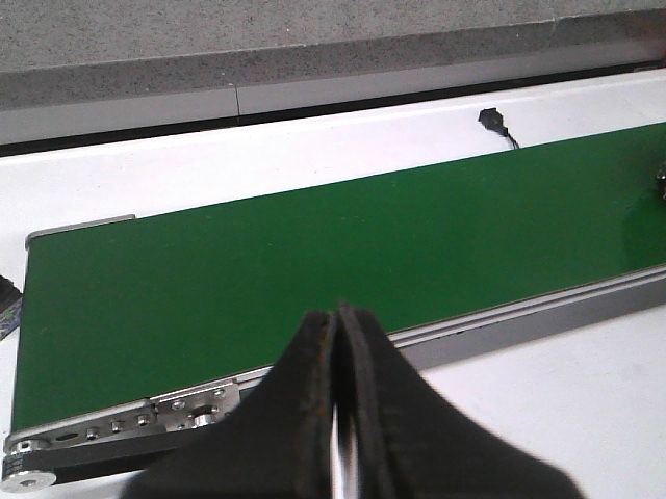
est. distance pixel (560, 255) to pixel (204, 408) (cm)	29
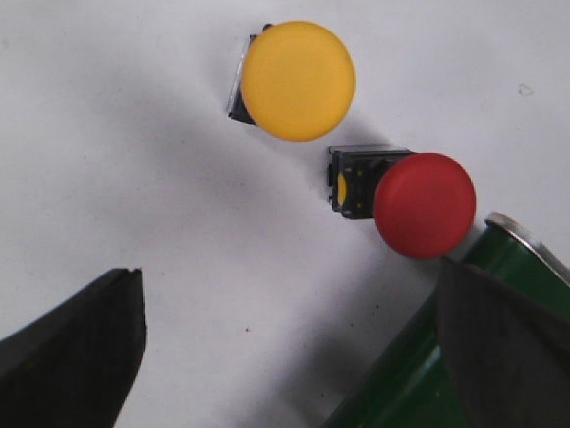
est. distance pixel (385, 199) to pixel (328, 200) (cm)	8
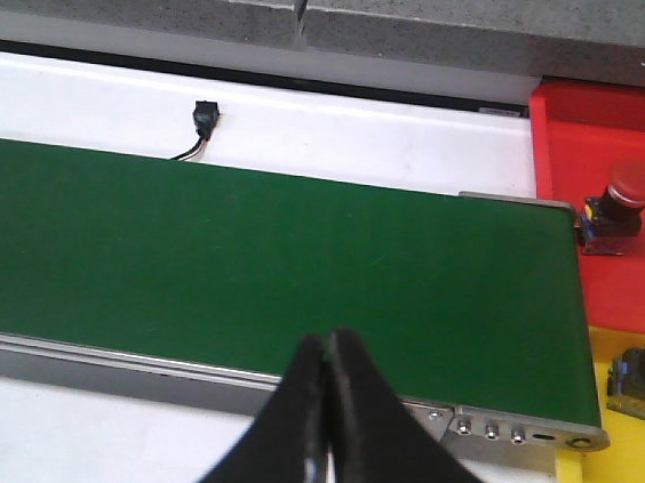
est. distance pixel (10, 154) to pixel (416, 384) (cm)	31
